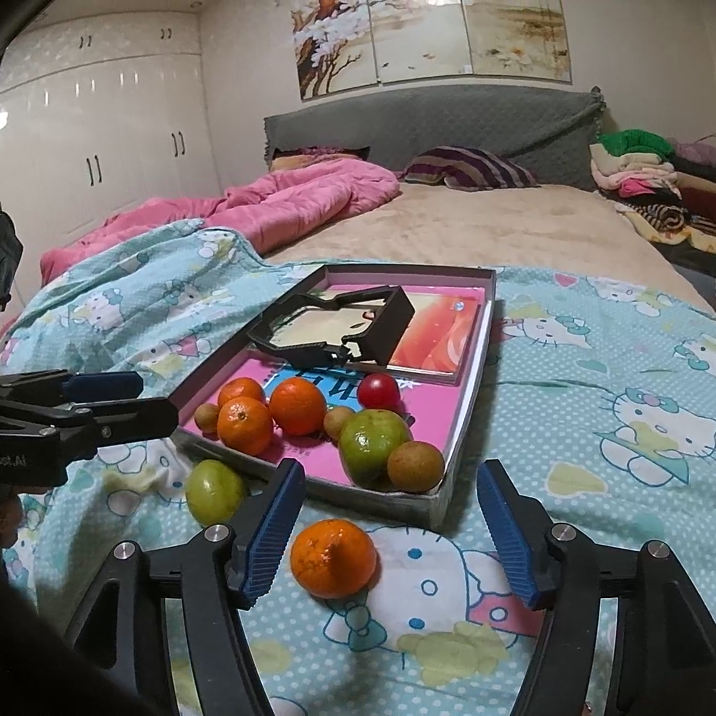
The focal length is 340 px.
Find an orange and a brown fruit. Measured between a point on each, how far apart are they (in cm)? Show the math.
Orange: at (331, 555), depth ≈ 13.2 cm
Brown fruit: at (417, 466), depth ≈ 15.1 cm
Offset in the image plane ≈ 5.3 cm
Depth offset = 15.1 − 13.2 = 1.9 cm
Total distance = √(offset in the image plane² + depth offset²) = √(5.3² + 1.9²) = 5.6 cm
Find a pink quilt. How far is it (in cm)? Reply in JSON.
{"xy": [276, 210], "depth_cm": 67.5}
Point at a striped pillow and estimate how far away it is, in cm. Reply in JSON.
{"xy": [469, 170], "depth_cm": 121.0}
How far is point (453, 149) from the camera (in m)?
1.293
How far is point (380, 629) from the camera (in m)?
0.123
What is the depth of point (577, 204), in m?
0.957
